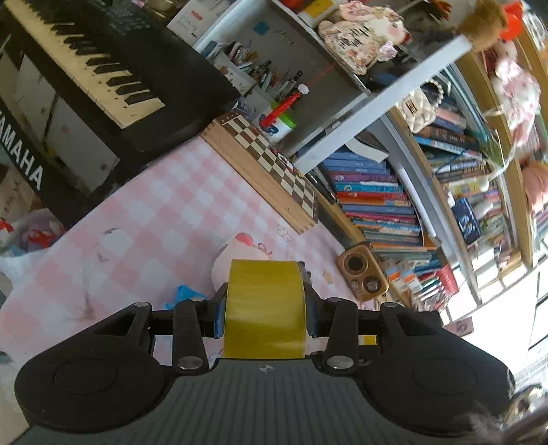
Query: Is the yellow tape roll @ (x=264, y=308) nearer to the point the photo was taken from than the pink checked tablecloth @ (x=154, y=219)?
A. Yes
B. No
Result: A.
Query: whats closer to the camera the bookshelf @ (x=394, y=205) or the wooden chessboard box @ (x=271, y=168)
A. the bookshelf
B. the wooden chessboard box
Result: B.
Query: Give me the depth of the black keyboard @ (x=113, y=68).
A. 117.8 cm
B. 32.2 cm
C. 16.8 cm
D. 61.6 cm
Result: B.
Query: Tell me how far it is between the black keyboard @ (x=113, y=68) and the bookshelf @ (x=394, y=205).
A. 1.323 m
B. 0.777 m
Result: B.
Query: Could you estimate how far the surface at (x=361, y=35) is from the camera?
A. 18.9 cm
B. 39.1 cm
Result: B.
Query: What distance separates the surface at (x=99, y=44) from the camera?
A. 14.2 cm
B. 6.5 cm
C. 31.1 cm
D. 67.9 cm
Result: C.
